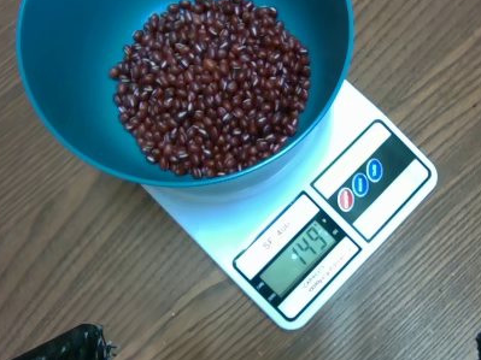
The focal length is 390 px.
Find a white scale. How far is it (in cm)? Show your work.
Position in the image: (293, 222)
Opposite edges: (216, 263), (374, 106)
Span in pixels = sqrt((374 - 216)^2 + (263 - 106)^2) = 223 px
Real span: about 15.2 cm
Distance = focal length * real span / span in pixels = 390 * 15.2 / 223 = 26.6 cm
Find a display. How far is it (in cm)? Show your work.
Position in the image: (312, 243)
Opposite edges: (269, 286), (325, 230)
Span in pixels = sqrt((325 - 269)^2 + (286 - 230)^2) = 79 px
Real span: about 5.1 cm
Distance = focal length * real span / span in pixels = 390 * 5.1 / 79 = 25.2 cm
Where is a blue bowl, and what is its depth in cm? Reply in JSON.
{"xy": [76, 25], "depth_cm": 22.5}
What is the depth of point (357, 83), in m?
0.300
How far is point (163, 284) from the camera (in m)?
0.271
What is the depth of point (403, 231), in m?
0.280
